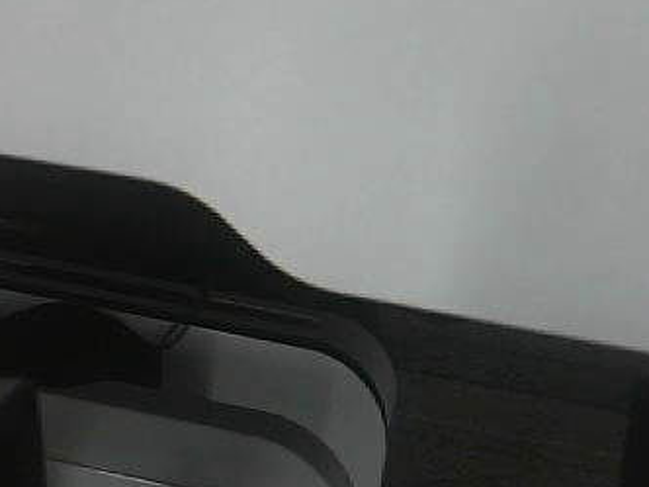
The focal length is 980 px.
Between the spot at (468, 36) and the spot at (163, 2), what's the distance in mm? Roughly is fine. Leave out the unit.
99
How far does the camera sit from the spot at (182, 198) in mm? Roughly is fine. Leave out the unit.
325
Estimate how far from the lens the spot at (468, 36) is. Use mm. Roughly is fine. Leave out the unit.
300
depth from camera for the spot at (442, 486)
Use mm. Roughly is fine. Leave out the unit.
1310
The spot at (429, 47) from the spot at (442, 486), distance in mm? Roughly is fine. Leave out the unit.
1084
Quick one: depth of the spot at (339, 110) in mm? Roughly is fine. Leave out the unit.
310
